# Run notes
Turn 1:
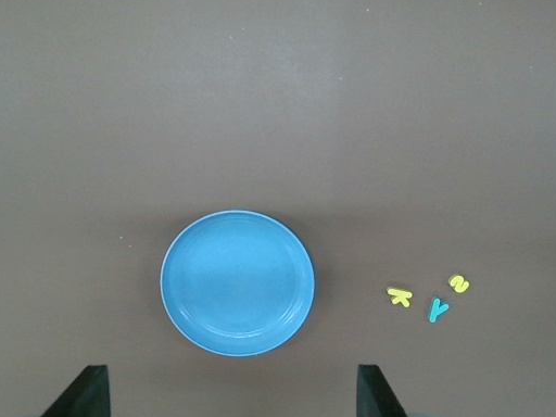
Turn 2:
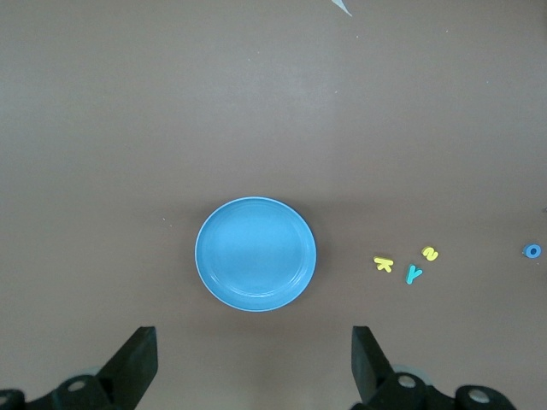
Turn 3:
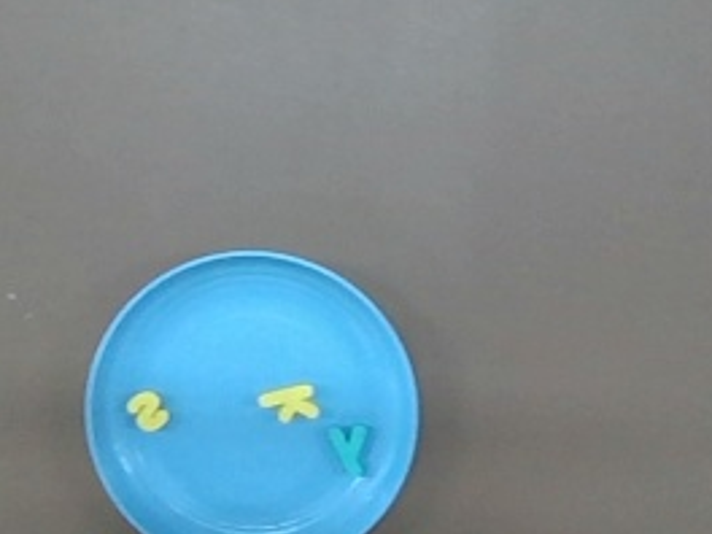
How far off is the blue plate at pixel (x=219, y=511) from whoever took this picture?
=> 25.4 in.
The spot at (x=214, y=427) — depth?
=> 25.3 in.
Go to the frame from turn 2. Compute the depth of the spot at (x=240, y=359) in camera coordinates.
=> 24.1 in.
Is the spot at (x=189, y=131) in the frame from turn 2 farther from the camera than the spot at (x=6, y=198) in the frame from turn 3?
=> No.
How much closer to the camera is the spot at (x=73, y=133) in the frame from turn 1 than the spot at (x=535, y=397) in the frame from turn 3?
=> 5.1 in.
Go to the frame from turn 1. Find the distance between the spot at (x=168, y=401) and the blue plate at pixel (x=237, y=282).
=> 8.2 in.
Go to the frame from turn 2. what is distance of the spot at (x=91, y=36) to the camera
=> 19.5 in.
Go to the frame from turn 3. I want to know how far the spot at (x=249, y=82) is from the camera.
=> 24.7 in.
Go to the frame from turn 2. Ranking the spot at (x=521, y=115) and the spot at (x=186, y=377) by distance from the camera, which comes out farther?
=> The spot at (x=186, y=377).
